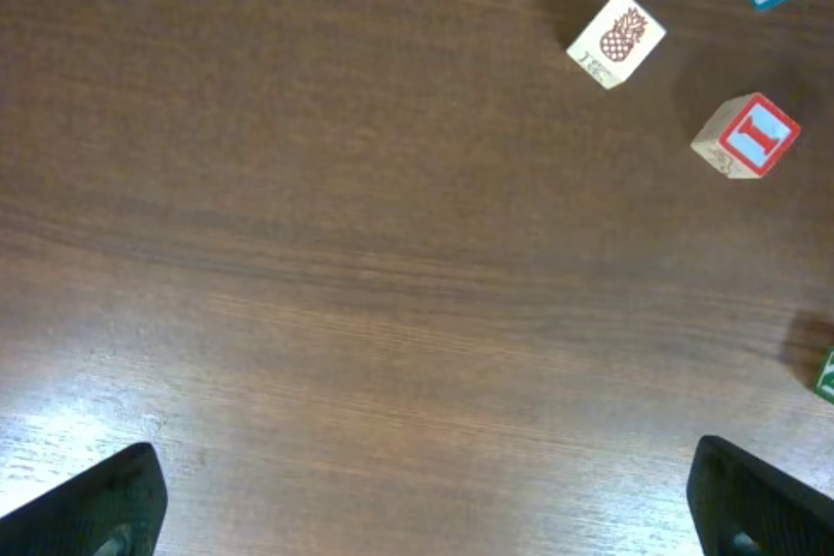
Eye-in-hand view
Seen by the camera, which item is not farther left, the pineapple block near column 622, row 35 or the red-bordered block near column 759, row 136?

the red-bordered block

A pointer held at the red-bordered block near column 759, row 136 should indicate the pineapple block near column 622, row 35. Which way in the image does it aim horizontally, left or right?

left

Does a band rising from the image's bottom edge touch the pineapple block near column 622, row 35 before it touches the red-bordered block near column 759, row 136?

no

